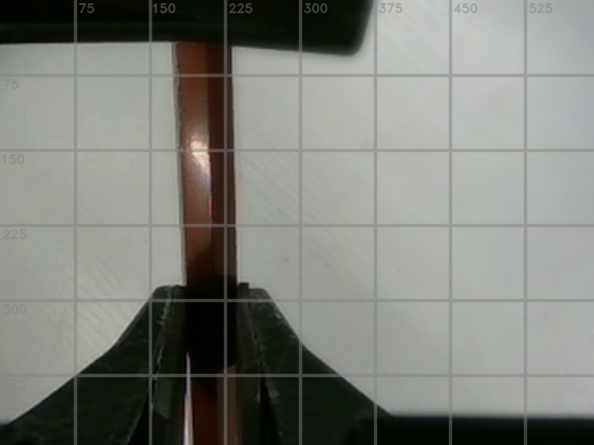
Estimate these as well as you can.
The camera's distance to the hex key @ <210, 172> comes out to 12.9 cm.
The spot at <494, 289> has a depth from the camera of 34.2 cm.
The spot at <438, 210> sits 35.0 cm from the camera.
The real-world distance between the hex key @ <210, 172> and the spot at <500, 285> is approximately 24.0 cm.
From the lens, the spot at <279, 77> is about 37.1 cm away.
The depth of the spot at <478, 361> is 34.1 cm.
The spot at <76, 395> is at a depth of 8.6 cm.
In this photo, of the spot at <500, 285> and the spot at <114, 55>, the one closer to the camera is the spot at <500, 285>.
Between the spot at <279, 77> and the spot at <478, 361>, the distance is 16.2 cm.
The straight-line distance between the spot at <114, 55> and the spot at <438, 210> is 18.9 cm.
